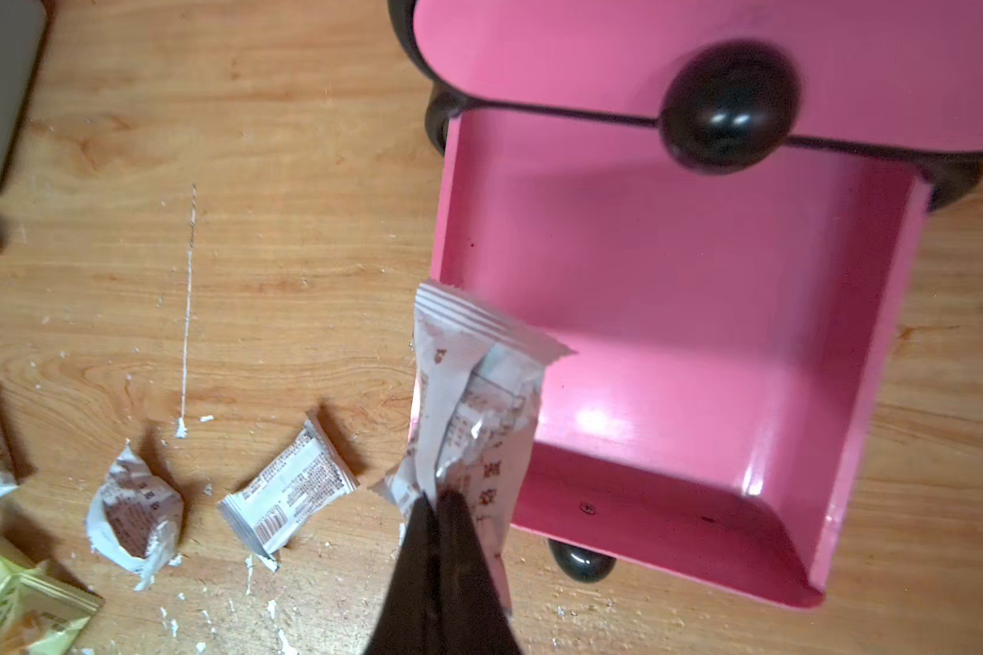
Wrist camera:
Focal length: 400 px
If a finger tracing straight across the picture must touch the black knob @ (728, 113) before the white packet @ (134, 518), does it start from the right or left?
Right
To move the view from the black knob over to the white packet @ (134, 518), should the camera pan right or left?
Left
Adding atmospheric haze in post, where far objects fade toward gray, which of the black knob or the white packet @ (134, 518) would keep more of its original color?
The black knob
